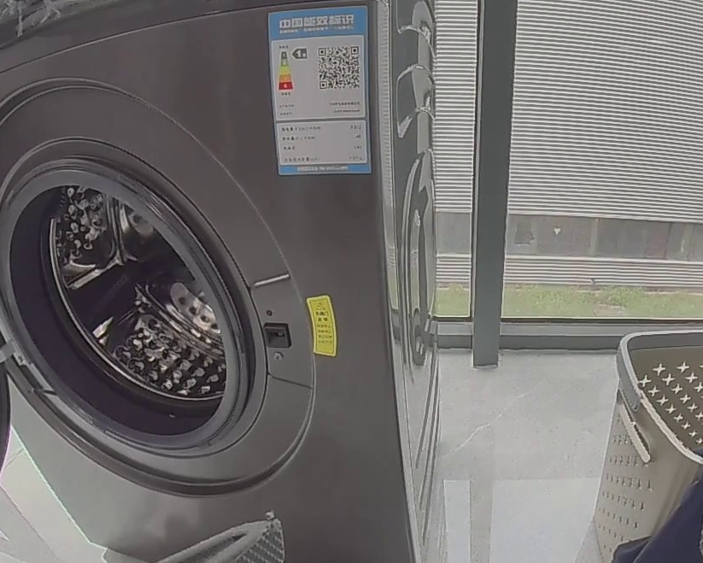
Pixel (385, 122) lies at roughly 30 centimeters from the camera.
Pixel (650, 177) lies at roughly 94 centimeters from the camera.
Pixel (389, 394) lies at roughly 38 centimeters from the camera.
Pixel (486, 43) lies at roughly 79 centimeters from the camera.
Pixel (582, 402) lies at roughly 90 centimeters from the camera.
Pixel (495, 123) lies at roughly 85 centimeters from the camera.
